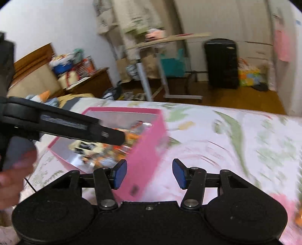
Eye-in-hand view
So how far away from us is the cluttered wooden nightstand at pixel (88, 79) in this picture? [cm] Roughly is fine. Format: JSON
=> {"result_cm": 113}
The spot at pixel (186, 221) to the cluttered wooden nightstand at pixel (88, 79), how far? [cm] Roughly is fine. Format: JSON
=> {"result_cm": 132}
Can you tell if the spot at pixel (235, 117) is more than 30 centimeters away from the camera? Format: JSON
=> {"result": true}
Which one is more distant from the lens: the spot at pixel (133, 94) or the spot at pixel (237, 81)? Format: JSON
=> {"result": "spot at pixel (133, 94)"}
How much farther off is the spot at pixel (207, 150) than the spot at pixel (186, 221)? [cm] Roughly is fine. Format: JSON
=> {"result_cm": 28}
Is it the spot at pixel (110, 22) or the spot at pixel (31, 119) that's closer to the camera? Format: JSON
=> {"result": "spot at pixel (31, 119)"}
